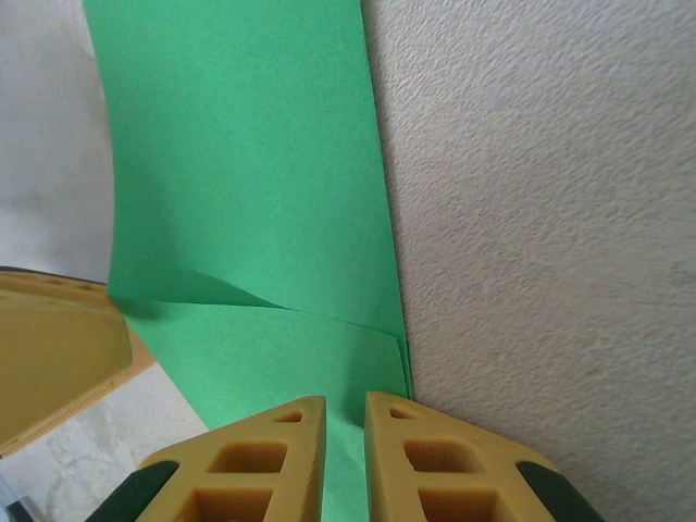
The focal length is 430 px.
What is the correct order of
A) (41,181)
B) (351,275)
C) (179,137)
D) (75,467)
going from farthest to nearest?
(75,467) → (41,181) → (179,137) → (351,275)

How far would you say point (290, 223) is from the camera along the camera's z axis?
92 mm

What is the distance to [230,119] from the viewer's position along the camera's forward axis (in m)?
0.095

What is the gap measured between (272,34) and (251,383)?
84 millimetres

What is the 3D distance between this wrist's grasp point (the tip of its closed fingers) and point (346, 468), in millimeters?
19

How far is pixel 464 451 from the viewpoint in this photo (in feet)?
0.231

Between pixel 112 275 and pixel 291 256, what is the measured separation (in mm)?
75

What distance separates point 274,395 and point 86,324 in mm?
48

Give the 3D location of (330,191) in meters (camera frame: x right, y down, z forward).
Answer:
(-0.003, -0.013, 0.084)

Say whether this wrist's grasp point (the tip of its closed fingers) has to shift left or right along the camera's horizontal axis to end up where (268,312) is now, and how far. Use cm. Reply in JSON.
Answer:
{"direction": "left", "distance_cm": 1.9}

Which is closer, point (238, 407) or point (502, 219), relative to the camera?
point (502, 219)

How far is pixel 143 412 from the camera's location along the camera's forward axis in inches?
6.84

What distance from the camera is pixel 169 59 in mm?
104

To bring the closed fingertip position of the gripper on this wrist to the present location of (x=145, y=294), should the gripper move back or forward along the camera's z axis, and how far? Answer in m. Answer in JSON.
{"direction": "forward", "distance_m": 0.034}

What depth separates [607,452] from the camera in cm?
6.6

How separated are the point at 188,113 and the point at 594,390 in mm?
102

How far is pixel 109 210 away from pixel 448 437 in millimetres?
134

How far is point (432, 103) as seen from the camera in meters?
0.069

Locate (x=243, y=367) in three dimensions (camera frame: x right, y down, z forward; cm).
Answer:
(-2.7, 2.9, 11.5)

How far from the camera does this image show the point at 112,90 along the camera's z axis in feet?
0.408

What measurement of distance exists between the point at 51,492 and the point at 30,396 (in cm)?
31.6

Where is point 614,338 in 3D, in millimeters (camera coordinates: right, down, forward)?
(39, 12, 61)

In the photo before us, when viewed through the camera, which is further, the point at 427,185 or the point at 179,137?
the point at 179,137

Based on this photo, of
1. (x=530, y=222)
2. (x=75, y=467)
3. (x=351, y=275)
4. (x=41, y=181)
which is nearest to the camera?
(x=530, y=222)

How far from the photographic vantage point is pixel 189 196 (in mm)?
110

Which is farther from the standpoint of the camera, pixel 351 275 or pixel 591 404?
pixel 351 275

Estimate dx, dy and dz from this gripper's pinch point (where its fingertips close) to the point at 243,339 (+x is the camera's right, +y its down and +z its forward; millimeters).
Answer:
(-27, -13, 18)
